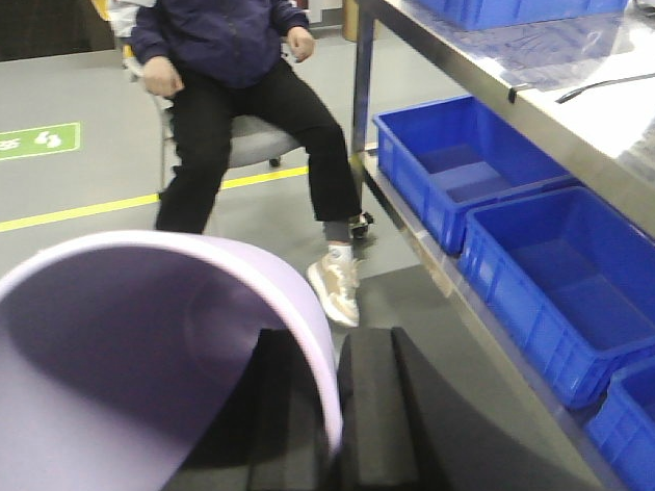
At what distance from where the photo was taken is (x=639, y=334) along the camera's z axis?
1.080 meters

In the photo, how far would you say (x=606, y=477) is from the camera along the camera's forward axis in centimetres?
86.0

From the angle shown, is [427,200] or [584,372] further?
[427,200]

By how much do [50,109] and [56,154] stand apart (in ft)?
1.653

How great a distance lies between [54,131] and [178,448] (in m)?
2.806

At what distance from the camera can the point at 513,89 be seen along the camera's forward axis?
32.63 inches

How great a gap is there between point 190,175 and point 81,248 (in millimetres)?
1422

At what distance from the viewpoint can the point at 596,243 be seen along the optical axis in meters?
1.208

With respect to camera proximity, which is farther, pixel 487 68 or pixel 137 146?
pixel 137 146

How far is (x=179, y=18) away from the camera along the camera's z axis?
5.049 ft

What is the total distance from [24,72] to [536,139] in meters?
3.289

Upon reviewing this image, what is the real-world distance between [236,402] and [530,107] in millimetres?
811

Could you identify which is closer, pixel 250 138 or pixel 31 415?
pixel 31 415

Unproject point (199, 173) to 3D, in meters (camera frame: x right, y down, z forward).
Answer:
(-0.369, -0.208, 1.468)

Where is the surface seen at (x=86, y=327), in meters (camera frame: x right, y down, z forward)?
(-0.065, 0.022, 0.140)

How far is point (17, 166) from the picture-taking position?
2.297m

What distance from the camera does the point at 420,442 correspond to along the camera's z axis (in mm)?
80

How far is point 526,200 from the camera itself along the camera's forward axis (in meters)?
1.181

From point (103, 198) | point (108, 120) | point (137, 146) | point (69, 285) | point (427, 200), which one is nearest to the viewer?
point (69, 285)

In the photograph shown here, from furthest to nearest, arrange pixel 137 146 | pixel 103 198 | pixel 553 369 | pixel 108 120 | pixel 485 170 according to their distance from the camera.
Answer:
pixel 108 120 → pixel 137 146 → pixel 103 198 → pixel 485 170 → pixel 553 369

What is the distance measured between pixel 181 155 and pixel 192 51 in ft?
1.098

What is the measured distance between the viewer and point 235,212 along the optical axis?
2064mm

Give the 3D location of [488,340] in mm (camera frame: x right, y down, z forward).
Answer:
(338, 200, 1096)
